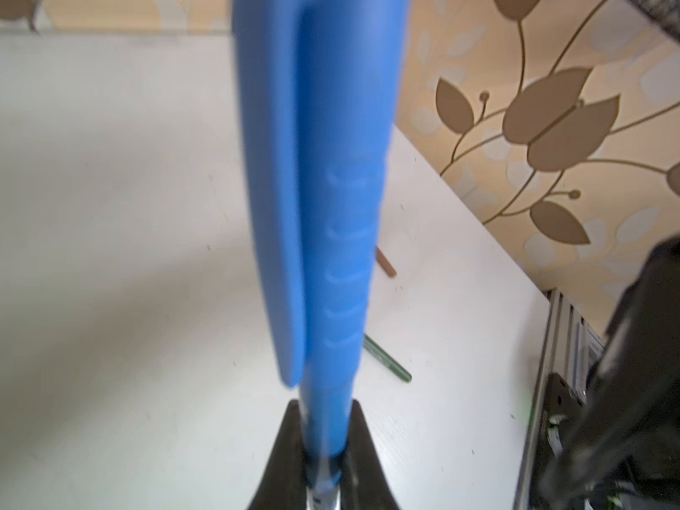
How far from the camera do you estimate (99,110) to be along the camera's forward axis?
28.5cm

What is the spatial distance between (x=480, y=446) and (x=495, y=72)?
22.03 inches

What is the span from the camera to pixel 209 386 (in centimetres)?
22.6

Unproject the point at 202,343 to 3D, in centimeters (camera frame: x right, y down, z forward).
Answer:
(-11.8, 7.1, 23.8)

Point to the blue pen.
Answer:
(327, 221)

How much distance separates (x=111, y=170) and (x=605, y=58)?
0.677m

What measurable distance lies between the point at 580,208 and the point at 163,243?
2.191 feet

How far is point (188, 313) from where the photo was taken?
0.796ft

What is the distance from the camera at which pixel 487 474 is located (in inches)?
12.75

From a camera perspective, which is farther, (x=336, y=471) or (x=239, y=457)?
(x=239, y=457)

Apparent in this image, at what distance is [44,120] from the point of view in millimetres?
253

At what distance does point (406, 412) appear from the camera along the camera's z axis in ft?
1.007

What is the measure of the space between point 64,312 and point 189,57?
358mm

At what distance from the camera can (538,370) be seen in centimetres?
45.8

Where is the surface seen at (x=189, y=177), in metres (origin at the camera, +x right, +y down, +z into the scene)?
(-0.166, -0.079, 0.303)

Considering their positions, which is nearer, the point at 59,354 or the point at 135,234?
the point at 59,354

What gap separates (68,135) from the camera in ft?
0.846

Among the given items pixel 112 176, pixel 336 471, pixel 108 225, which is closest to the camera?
pixel 336 471
